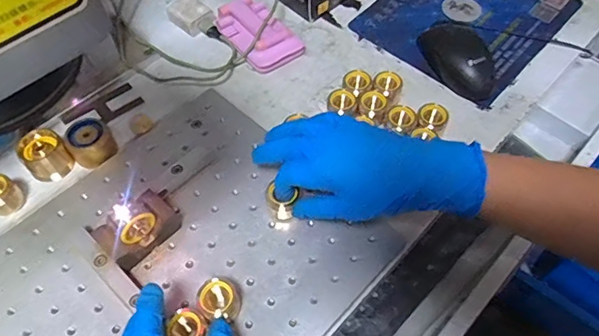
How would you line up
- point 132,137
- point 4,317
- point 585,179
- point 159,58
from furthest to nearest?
1. point 159,58
2. point 132,137
3. point 4,317
4. point 585,179

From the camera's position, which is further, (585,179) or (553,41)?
(553,41)

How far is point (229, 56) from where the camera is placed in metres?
0.560

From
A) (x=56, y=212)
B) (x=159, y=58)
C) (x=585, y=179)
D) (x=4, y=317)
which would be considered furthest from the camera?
(x=159, y=58)

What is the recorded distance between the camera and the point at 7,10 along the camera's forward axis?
0.153 meters

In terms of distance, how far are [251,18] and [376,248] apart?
0.314 meters

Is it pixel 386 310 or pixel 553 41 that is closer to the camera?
pixel 386 310

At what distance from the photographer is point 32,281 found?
1.353ft

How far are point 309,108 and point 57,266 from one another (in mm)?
283

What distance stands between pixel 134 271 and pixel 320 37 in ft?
1.122

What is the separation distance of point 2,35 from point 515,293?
0.637 metres

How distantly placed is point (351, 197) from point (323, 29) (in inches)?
11.16

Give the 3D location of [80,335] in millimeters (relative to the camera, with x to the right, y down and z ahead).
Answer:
(-174, 133, 388)

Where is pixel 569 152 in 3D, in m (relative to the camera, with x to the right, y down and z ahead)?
(0.335, -0.019, 0.590)

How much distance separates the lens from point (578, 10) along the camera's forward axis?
59.9 centimetres

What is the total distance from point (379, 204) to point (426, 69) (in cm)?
23.9

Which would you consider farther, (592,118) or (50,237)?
(592,118)

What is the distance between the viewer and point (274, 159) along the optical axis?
1.396ft

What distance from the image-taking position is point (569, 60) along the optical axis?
56.2 centimetres

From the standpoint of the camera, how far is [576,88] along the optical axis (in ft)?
1.937

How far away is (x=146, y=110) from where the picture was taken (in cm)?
51.6

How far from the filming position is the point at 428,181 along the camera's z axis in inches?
14.02

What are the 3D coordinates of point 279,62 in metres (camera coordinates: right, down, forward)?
(-0.022, -0.119, 0.541)
